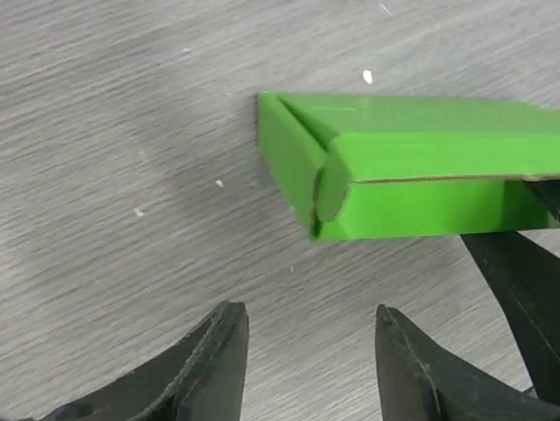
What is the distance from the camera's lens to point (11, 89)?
0.198 meters

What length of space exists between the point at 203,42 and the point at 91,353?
0.135m

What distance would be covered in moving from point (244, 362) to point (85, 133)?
0.113 m

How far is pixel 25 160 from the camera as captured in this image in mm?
201

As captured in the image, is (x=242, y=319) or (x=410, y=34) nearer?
(x=242, y=319)

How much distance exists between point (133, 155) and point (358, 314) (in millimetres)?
122

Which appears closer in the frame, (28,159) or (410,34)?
(28,159)

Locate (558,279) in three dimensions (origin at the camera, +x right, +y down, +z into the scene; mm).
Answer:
(91, 22, 159)

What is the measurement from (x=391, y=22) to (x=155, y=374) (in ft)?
0.623

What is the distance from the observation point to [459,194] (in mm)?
159

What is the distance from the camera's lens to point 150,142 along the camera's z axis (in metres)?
0.211

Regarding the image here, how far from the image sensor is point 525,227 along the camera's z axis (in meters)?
0.172

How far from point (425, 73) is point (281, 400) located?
0.165m

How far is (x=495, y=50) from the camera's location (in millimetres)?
241

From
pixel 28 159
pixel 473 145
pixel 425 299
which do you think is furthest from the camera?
pixel 425 299

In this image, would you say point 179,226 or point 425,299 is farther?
point 425,299

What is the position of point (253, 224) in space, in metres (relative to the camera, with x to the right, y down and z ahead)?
(-0.011, 0.006, 0.223)

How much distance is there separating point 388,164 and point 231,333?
5.7cm

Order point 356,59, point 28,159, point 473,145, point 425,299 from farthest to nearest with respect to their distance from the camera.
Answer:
1. point 425,299
2. point 356,59
3. point 28,159
4. point 473,145

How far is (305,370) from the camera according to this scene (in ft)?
0.776

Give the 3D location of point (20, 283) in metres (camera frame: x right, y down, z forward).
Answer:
(-0.101, 0.029, 0.205)

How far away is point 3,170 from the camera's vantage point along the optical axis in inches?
7.86

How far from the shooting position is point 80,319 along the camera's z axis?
21.2cm
